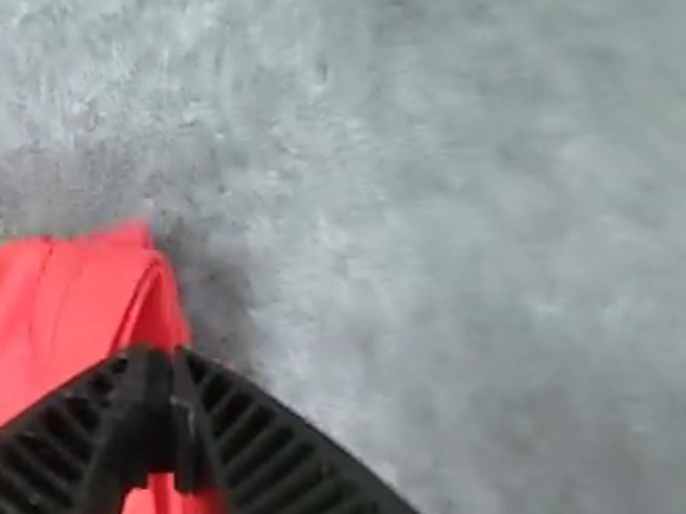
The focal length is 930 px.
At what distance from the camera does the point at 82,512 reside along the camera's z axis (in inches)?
3.80

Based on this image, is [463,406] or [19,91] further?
[463,406]

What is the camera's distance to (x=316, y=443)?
0.110 meters

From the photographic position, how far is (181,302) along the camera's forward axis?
0.194 meters

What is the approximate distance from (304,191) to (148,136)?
34 millimetres

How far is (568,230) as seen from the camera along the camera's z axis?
7.89 inches

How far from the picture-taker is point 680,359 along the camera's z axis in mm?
209

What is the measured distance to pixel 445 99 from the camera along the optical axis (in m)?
0.192

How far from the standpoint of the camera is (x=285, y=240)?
194 mm

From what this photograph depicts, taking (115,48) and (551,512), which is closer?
(115,48)

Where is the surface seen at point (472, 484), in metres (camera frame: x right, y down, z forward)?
(0.028, 0.049, 0.208)

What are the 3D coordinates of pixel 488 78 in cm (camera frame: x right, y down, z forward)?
(2.9, -3.6, 19.3)

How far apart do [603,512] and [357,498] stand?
0.419ft

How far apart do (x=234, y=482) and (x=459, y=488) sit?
11.3 centimetres

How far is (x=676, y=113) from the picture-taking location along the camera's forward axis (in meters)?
0.199

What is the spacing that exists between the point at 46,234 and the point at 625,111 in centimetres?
12.1

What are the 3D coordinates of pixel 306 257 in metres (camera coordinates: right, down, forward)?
(-0.008, 0.000, 0.195)

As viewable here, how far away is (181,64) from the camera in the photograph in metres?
0.185

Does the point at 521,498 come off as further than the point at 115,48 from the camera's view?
Yes

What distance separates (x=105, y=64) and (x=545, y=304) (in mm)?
104

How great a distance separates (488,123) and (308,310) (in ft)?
0.174
